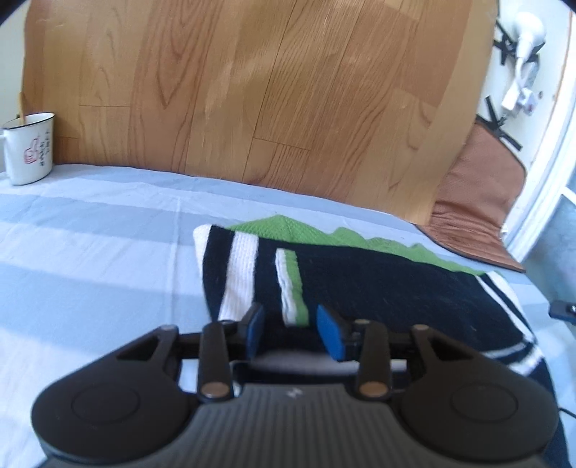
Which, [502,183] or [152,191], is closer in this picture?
[152,191]

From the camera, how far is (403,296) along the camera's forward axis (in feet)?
0.72

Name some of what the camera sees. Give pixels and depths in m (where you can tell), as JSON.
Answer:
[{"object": "white enamel mug", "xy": [30, 148]}, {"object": "blue-striped sheet", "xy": [89, 252], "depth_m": 0.181}, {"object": "wooden board", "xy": [252, 89], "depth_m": 0.306}, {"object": "small knitted sweater", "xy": [377, 285], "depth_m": 0.220}]

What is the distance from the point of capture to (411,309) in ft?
0.69

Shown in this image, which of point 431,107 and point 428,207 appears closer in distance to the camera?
point 431,107

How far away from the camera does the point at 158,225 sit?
0.24 meters

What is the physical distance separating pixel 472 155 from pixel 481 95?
0.13 meters

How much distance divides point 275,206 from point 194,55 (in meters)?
0.23

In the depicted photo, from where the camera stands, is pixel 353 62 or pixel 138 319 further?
pixel 353 62

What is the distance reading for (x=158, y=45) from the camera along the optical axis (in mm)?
230

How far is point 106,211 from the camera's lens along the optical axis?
0.23m

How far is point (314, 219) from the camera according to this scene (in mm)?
351

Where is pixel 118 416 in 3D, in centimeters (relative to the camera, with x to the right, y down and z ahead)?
(-4.1, 4.0, 4.3)

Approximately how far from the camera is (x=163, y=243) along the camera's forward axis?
8.75 inches

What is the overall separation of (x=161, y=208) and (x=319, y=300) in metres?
0.20

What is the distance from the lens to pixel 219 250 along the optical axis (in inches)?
8.12

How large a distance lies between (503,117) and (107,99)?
2.367 feet

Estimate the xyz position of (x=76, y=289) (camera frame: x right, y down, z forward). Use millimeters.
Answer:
(-162, 32, 148)
